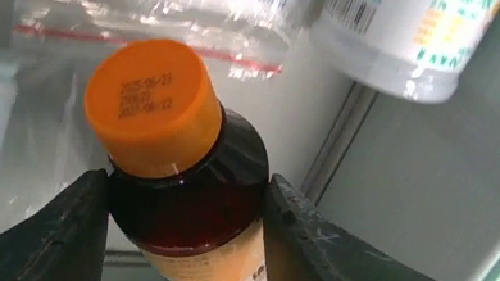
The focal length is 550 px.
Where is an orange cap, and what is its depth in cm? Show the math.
Pixel: (153, 103)
Endpoints: (121, 49), (189, 167)
Size in the image = √((189 − 121)² + (167 − 49)²) = 136 px
Real size ≈ 2.9 cm
Depth = focal length × real size / size in the image = 550 × 2.9 / 136 = 11.7 cm
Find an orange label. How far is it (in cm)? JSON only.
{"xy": [217, 280], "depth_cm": 14.9}
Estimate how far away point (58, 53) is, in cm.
14.4
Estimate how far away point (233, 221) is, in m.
0.130
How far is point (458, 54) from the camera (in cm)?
14.7
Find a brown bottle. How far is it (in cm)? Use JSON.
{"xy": [182, 144], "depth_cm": 11.3}
